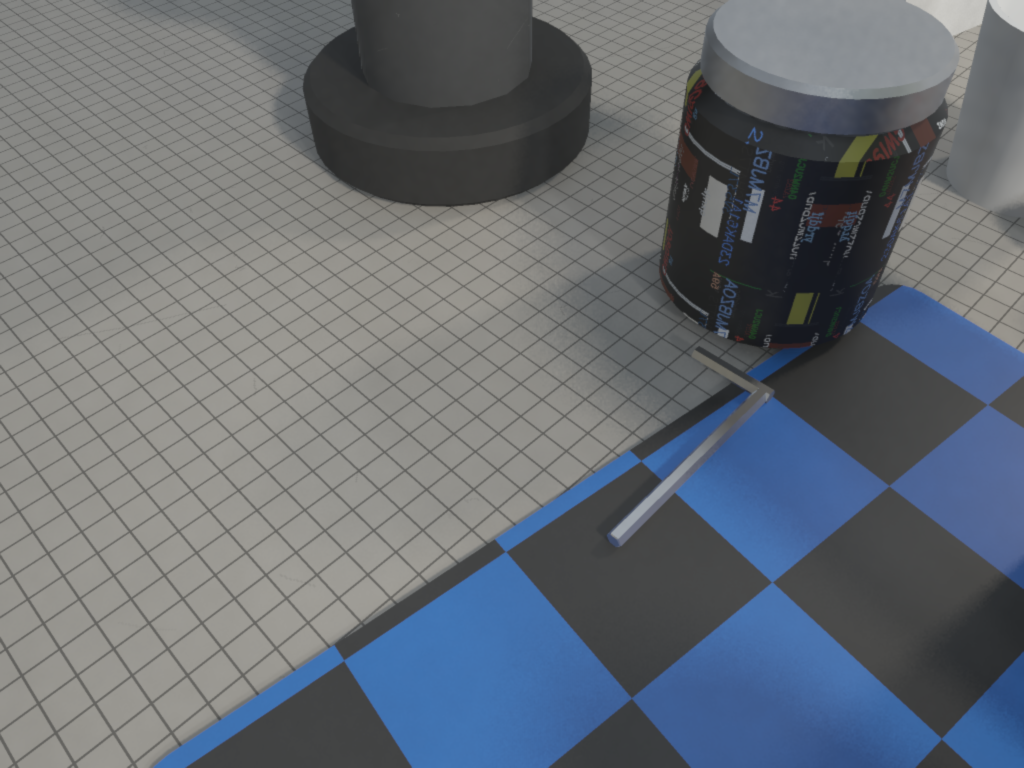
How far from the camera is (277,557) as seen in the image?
0.817 feet

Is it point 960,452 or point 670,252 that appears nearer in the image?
point 960,452

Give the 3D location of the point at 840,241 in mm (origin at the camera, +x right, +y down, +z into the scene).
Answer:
(105, -45, 260)

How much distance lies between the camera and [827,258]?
0.264 m

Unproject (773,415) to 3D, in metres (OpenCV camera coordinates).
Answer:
(0.091, 0.011, 0.282)

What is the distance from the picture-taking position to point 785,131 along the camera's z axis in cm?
24.0

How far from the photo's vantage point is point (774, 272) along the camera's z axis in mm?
271

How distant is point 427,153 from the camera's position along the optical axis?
1.129 ft

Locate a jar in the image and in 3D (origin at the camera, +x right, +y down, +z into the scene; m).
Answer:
(800, 163), at (0.085, -0.065, 0.240)

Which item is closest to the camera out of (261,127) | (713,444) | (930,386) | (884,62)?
(884,62)

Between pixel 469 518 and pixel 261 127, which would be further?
pixel 261 127

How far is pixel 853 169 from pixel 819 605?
0.418ft

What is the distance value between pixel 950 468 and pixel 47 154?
422mm

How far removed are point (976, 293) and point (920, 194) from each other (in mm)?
67

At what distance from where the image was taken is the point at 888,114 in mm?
231

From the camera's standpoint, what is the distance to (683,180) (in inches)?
11.01

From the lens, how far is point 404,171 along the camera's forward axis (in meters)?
0.353

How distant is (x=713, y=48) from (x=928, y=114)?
0.066 metres
